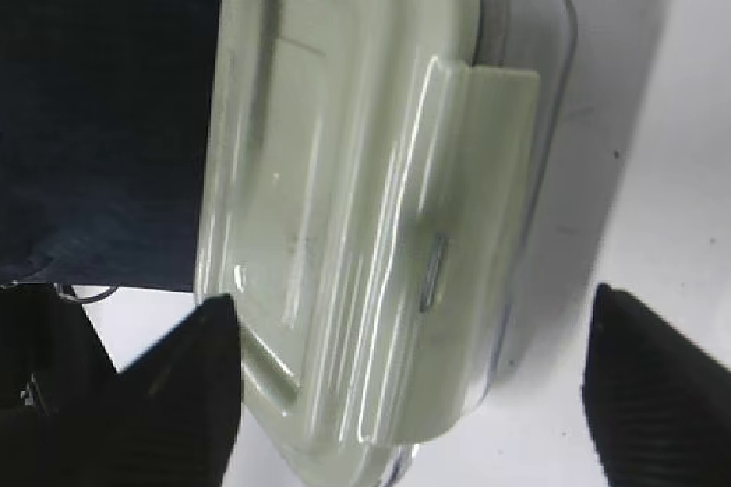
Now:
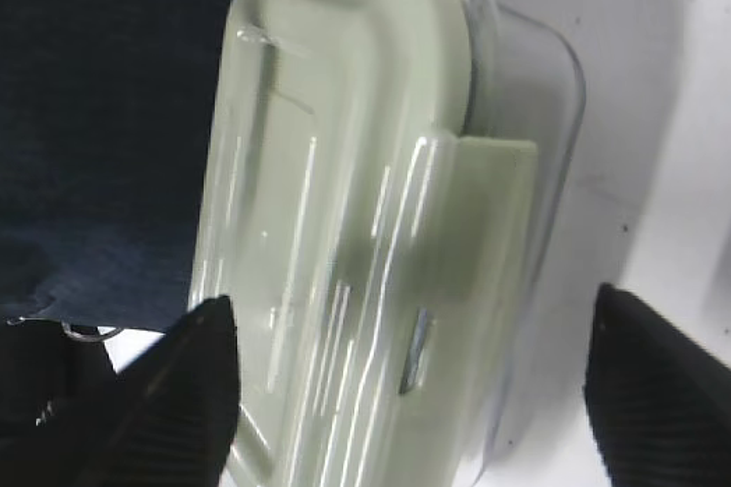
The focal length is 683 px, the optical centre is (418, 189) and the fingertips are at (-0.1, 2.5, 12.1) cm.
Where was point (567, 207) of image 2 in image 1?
[558, 139]
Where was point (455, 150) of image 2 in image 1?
[468, 79]
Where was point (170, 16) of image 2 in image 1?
out of view
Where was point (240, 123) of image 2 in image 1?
[245, 71]
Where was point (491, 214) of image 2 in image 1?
[500, 139]
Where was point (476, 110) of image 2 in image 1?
[485, 43]
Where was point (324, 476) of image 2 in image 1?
[350, 392]
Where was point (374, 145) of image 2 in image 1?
[389, 80]
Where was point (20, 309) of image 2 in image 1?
[15, 271]
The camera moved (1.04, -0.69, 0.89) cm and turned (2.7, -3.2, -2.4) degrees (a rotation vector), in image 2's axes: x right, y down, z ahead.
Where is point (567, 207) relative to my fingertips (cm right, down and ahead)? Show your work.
Match in image 1: (558, 139)
Lens distortion: small
Without the rotation = (558, 139) rotated by (-2.7, 3.2, 2.4) degrees = (599, 178)
Parallax in x = 599 - 567 = 32 px
Pixels from centre = 599 - 418 = 181 px
Depth = (focal length * move right - pixels from centre * move ahead) / parallax = (683 * 1.04 - 181 * 0.89) / 32 = (710.32 - 161.09) / 32 = 549.23 / 32 = 17.2 cm
Right of the camera = (x - centre x) * depth / focal length = (567 - 418) * 17.2 / 683 = 3.8 cm
Down from the camera = (y - centre y) * depth / focal length = (207 - 189) * 17.2 / 683 = 0.5 cm
Offset = (right, down, depth) - fingertips = (3.8, 0.5, 17.2) - (-0.1, 2.5, 12.1) = (3.9, -2.0, 5.1) cm
Between the fingers? no
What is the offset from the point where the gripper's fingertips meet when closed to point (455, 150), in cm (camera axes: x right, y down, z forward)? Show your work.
Match in image 1: (468, 79)
Lens distortion: small
Without the rotation = (468, 79) rotated by (-2.7, 3.2, 2.4) degrees = (510, 114)
Parallax in x = 510 - 455 = 55 px
Pixels from centre = 510 - 418 = 92 px
Depth = (focal length * move right - pixels from centre * move ahead) / parallax = (683 * 1.04 - 92 * 0.89) / 55 = (710.32 - 81.88) / 55 = 628.44 / 55 = 11.4 cm
Right of the camera = (x - centre x) * depth / focal length = (455 - 418) * 11.4 / 683 = 0.6 cm
Down from the camera = (y - centre y) * depth / focal length = (150 - 189) * 11.4 / 683 = -0.7 cm
Offset = (right, down, depth) - fingertips = (0.6, -0.7, 11.4) - (-0.1, 2.5, 12.1) = (0.7, -3.2, -0.7) cm
Between the fingers? no
